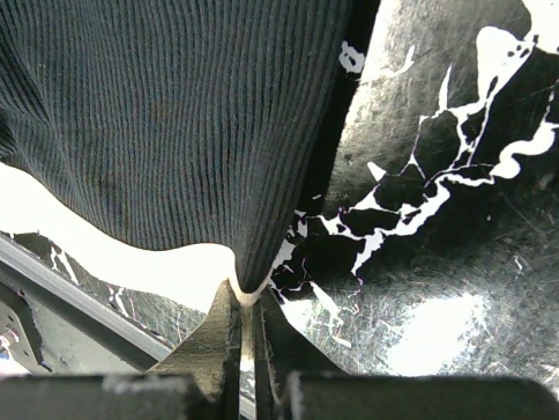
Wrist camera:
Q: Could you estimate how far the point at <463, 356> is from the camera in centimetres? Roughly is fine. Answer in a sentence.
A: Its depth is about 12 cm.
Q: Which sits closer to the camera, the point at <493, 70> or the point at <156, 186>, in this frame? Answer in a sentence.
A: The nearer one is the point at <493, 70>.
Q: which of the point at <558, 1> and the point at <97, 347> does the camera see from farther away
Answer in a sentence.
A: That's the point at <97, 347>.
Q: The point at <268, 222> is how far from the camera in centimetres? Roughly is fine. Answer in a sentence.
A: It's roughly 12 cm from the lens.
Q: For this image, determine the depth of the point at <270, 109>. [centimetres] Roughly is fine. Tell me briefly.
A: Somewhere near 11 cm.
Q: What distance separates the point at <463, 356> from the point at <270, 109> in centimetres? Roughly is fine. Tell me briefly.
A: Straight line: 8 cm.
